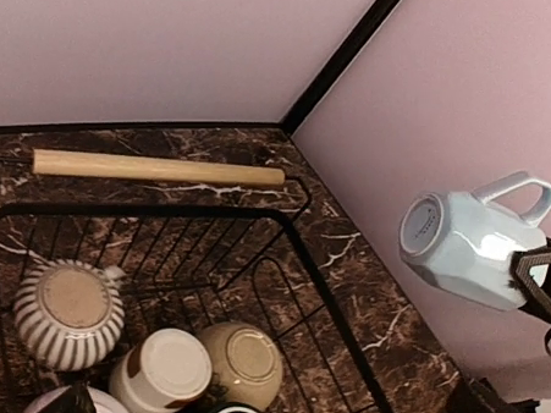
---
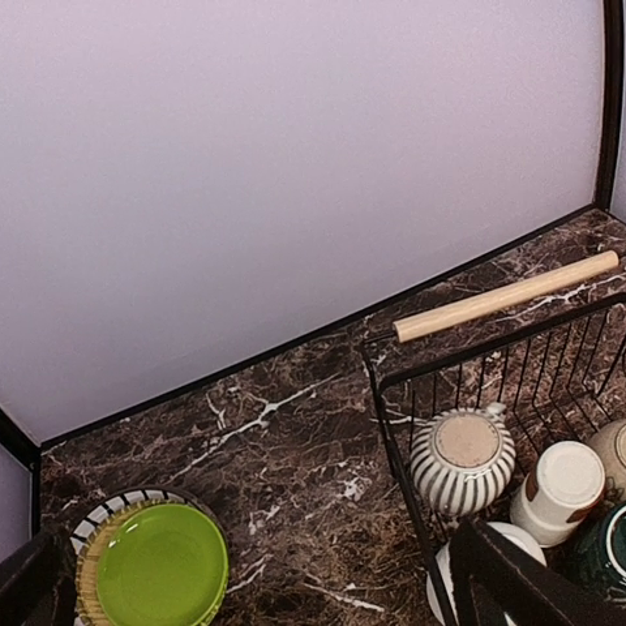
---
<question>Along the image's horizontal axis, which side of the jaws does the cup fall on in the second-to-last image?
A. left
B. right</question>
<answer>A.</answer>
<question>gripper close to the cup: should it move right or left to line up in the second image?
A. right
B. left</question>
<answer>A.</answer>
